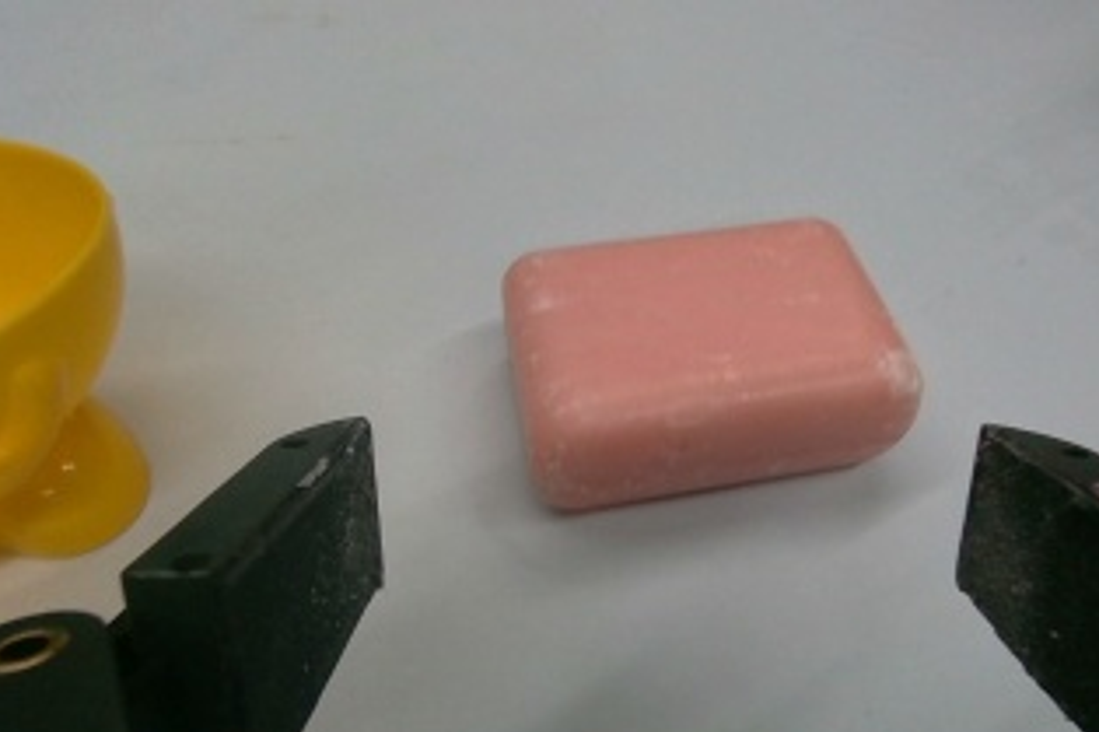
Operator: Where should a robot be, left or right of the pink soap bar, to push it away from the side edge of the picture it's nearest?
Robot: Right
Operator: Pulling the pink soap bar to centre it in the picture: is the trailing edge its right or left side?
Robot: Right
